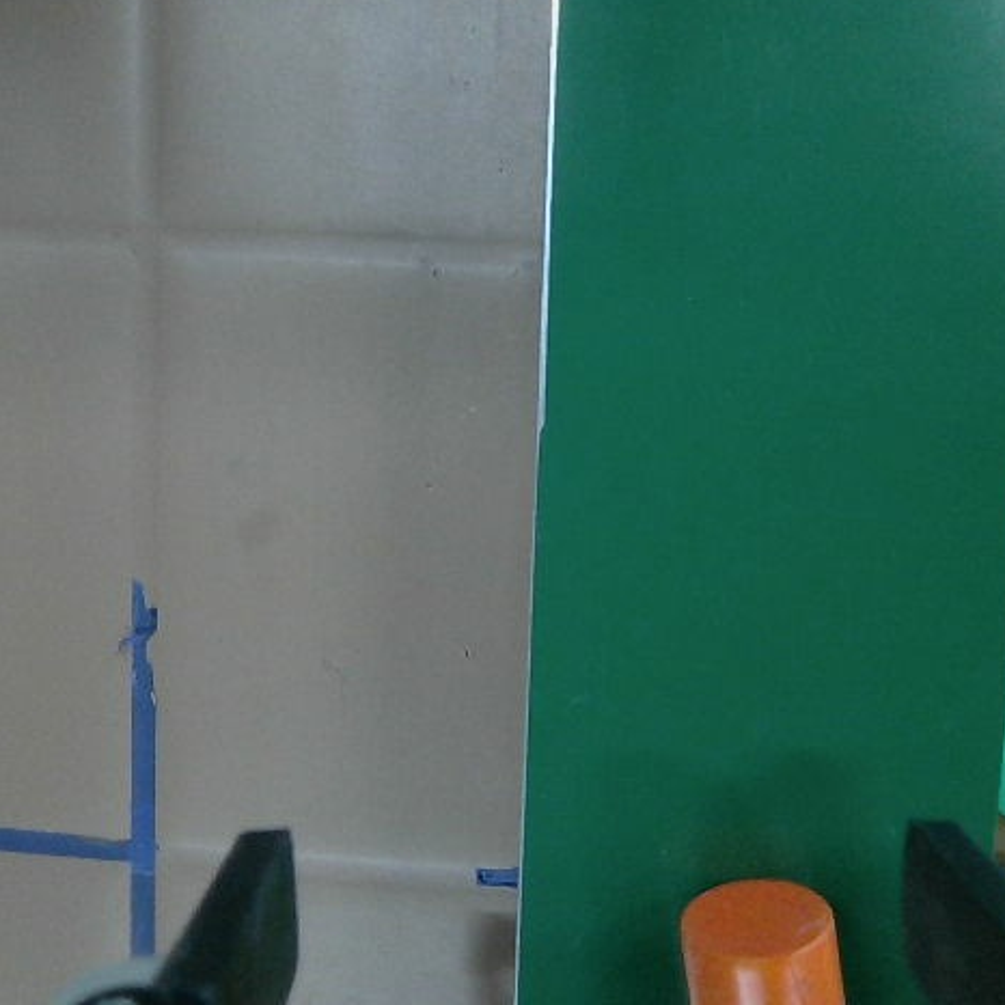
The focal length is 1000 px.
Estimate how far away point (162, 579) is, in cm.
39.5
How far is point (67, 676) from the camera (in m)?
0.402
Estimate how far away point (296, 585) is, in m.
0.391
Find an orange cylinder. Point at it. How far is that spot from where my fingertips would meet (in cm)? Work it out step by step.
Where the fingertips would meet: pixel (595, 855), depth ~ 16.0 cm
Orange cylinder: pixel (758, 934), depth ~ 29.0 cm
Forward = object depth - fingertip depth = 29.0 - 16.0 = 13.0 cm
Right of the fingertips ~ 5.6 cm
Down from the fingertips ~ 7.2 cm
Distance = sqrt(forward**2 + right**2 + down**2) = sqrt(13.0**2 + 5.6**2 + 7.2**2) = 15.9 cm
